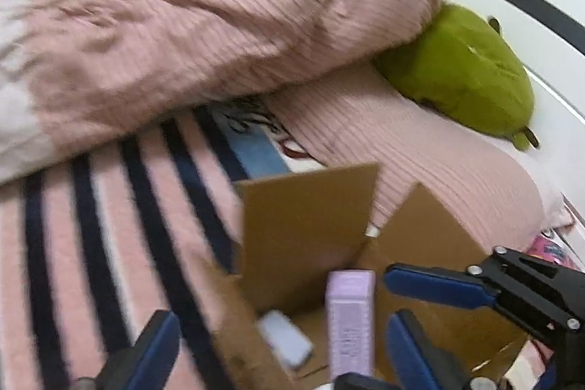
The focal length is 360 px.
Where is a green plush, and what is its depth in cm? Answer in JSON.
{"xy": [467, 70], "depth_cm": 53.4}
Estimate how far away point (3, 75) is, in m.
0.303
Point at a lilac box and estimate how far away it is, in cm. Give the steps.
Pixel: (348, 322)
Opposite edges: (326, 325), (374, 325)
Span in the image = 374 - 326 = 48 px
True span ≈ 4.1 cm
Distance = focal length × true span / span in the image = 360 × 4.1 / 48 = 30.7 cm
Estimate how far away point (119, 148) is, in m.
0.454
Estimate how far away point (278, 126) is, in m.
0.581
